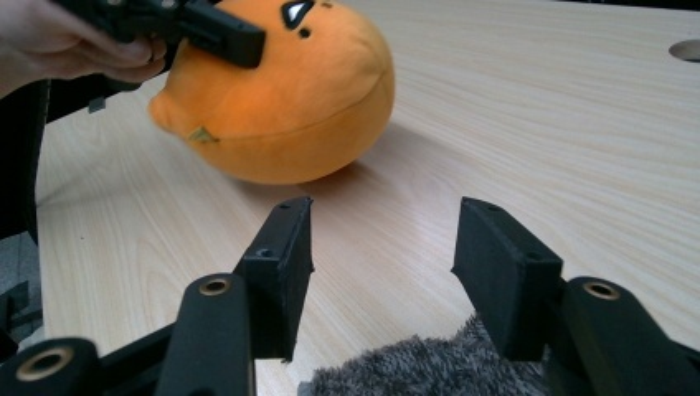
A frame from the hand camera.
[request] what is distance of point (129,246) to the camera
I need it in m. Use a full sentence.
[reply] Point (129,246) appears at a camera distance of 0.263 m.
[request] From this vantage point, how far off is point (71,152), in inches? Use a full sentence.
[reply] The camera sees point (71,152) at a depth of 15.9 in.
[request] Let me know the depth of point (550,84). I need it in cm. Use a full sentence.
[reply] Looking through the camera, point (550,84) is about 31.0 cm away.
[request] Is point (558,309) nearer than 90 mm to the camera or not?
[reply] Yes
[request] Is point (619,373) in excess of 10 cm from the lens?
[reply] No
